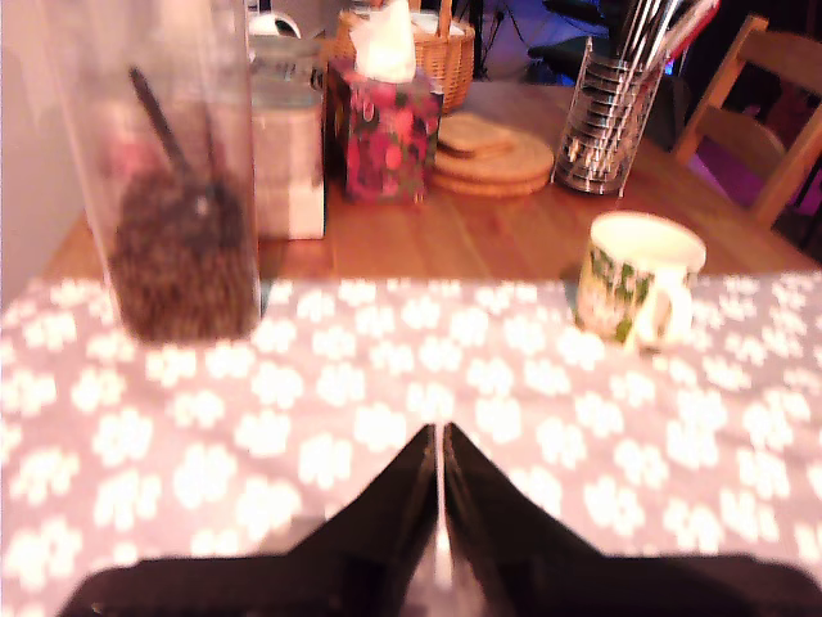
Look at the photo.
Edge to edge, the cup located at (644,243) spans 8 cm.
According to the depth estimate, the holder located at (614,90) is 63 cm from the camera.
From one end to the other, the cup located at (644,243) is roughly 11 cm.
